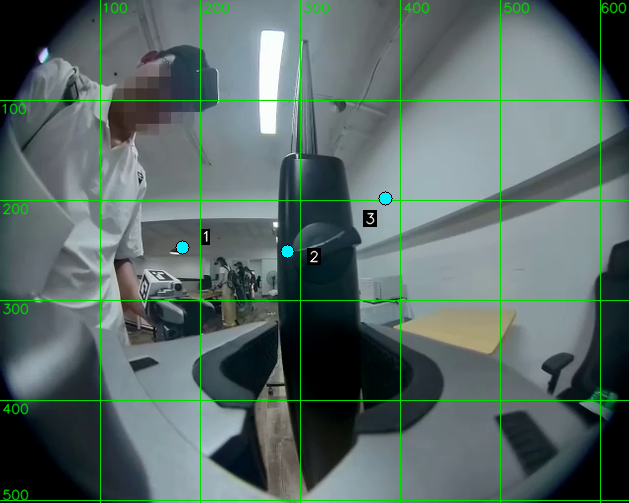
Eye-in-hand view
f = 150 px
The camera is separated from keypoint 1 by 13.4 feet.
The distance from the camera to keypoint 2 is 0.3 feet.
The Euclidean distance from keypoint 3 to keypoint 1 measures 19.7 feet.
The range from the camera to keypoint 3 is 6.0 feet.
